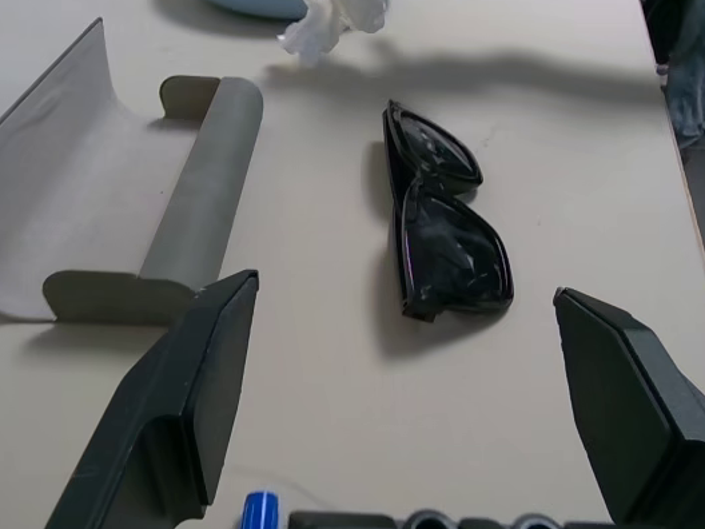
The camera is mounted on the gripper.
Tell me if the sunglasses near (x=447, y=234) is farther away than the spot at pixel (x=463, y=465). Yep.
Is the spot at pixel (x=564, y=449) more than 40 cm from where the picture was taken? Nope.
